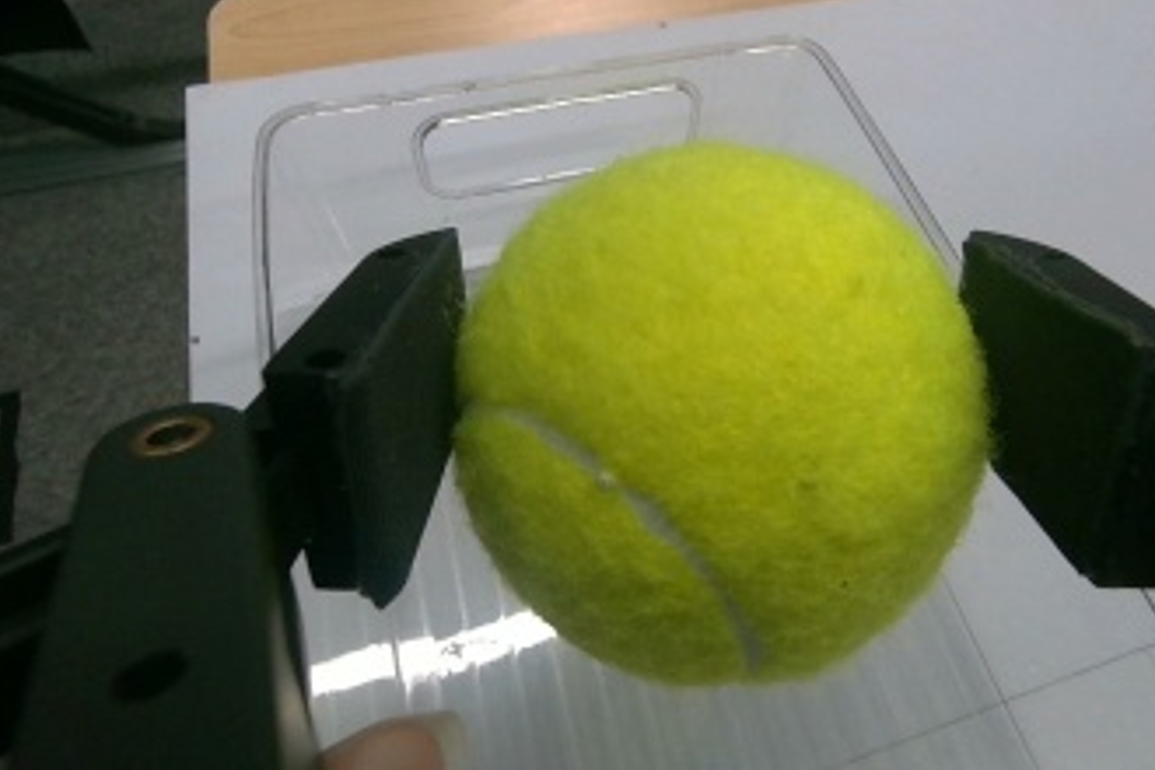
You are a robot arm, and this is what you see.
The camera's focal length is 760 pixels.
Operator: how wide would u say the yellow-green tennis ball is
Roughly is fine.
Robot: 0.07 metres
Operator: What distance is the yellow-green tennis ball from the camera at? Roughly is fine.
Robot: 0.08 metres
